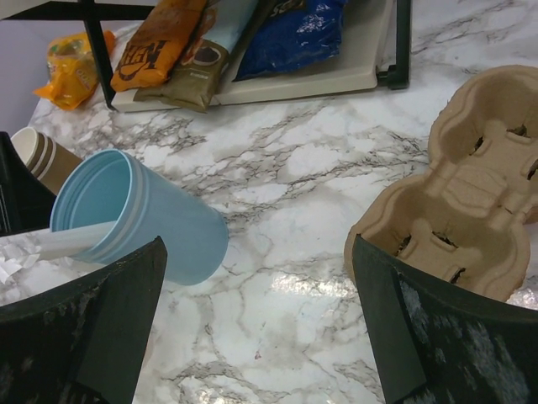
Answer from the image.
- lateral correction for the brown pulp cup carrier (millimetres; count right as positive): +142
- the blue cup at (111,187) lateral offset from jaws (millimetres; positive means right): -166
- the brown pulp cup carrier forward distance from tips along the tool axis (millimetres): 67
- forward gap from fingertips along the tool axis to the blue cup (millimetres): 163
